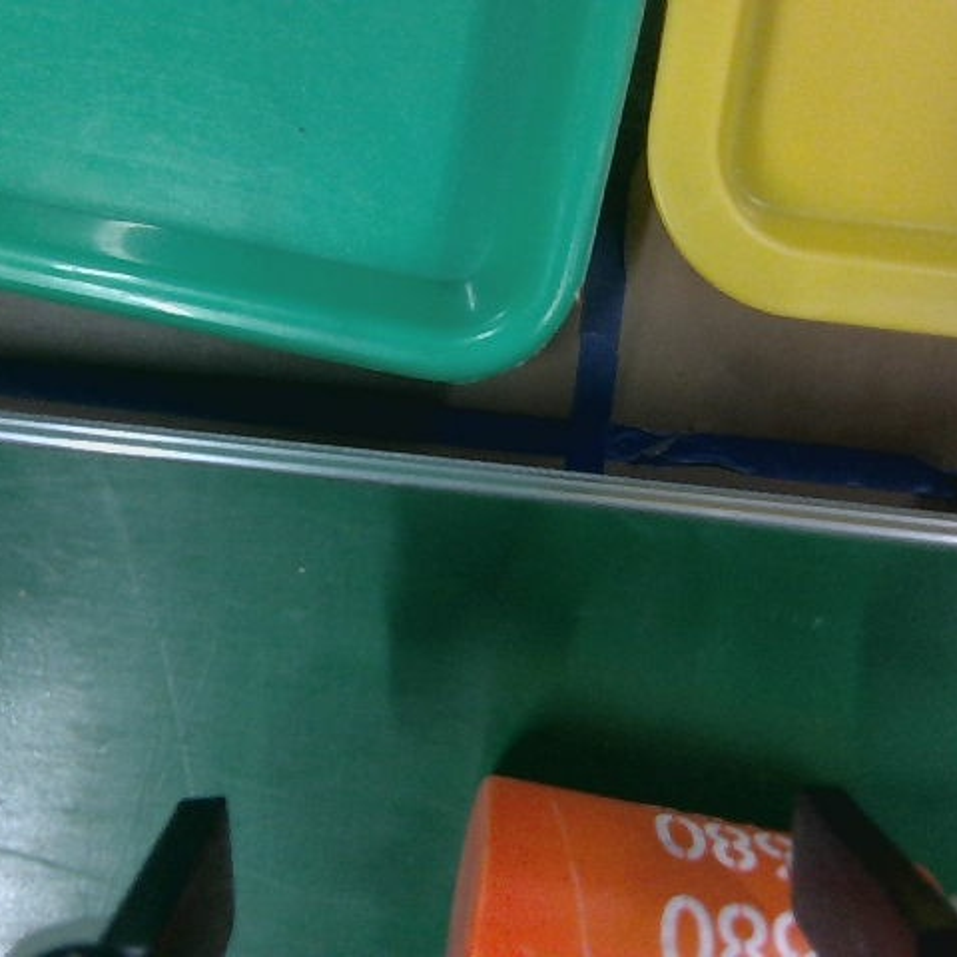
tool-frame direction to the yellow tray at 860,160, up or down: up
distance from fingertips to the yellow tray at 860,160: 168 millimeters
